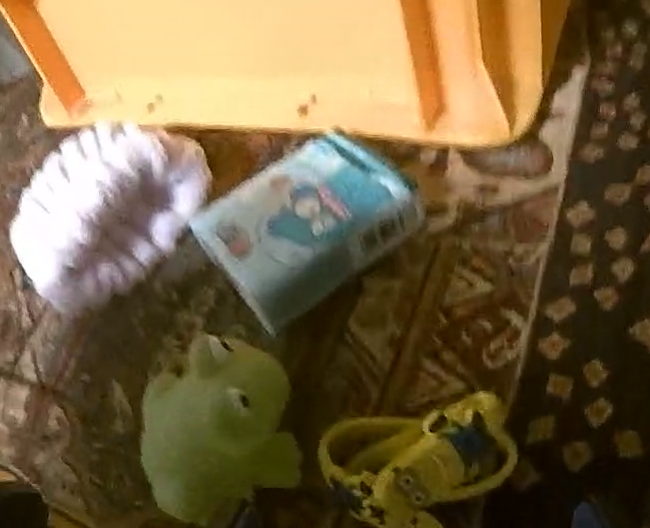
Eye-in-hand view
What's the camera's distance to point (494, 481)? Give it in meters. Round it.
Roughly 0.16 meters from the viewpoint.
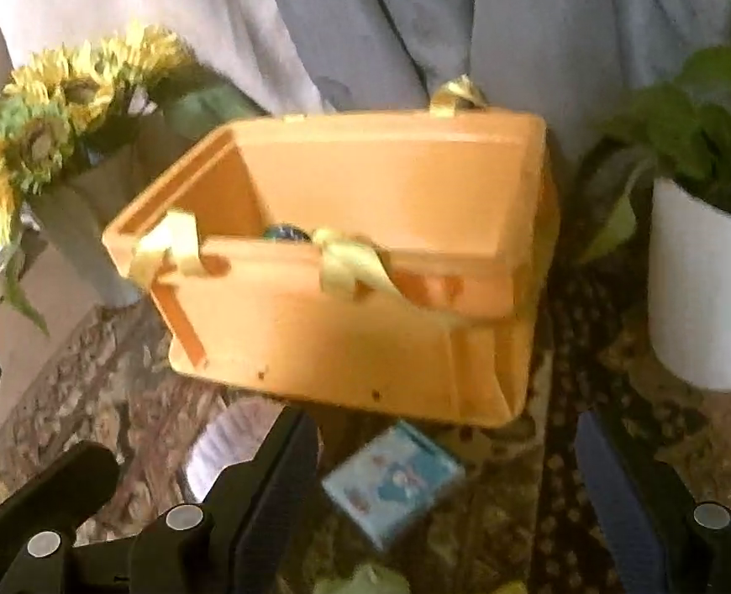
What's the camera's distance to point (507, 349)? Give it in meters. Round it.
Roughly 0.31 meters from the viewpoint.
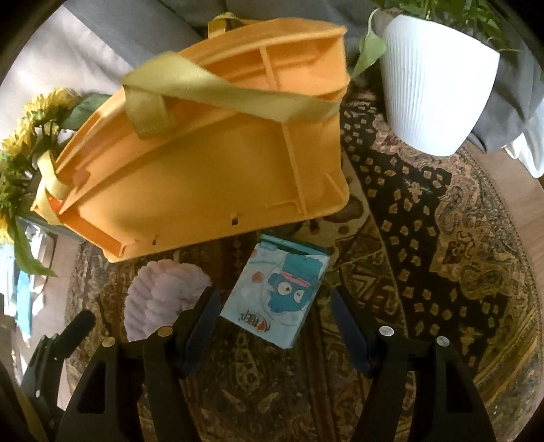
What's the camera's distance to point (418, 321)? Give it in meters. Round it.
Roughly 0.12 meters from the viewpoint.
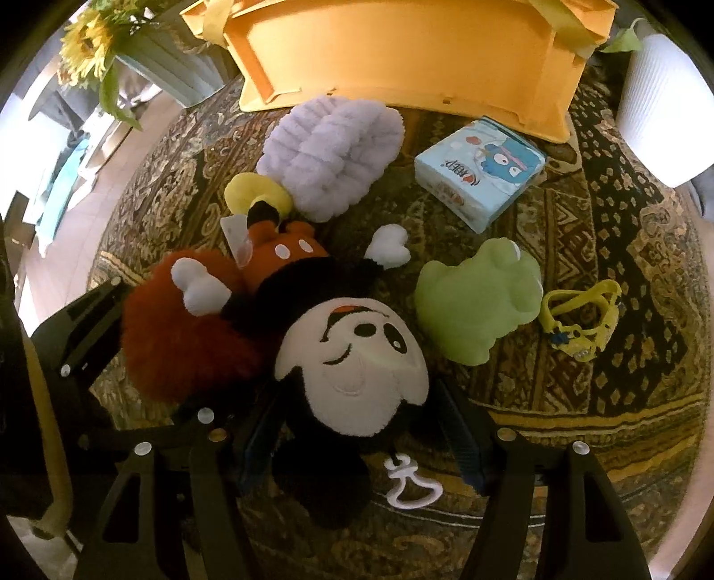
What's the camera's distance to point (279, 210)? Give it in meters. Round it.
Roughly 0.13 meters from the viewpoint.
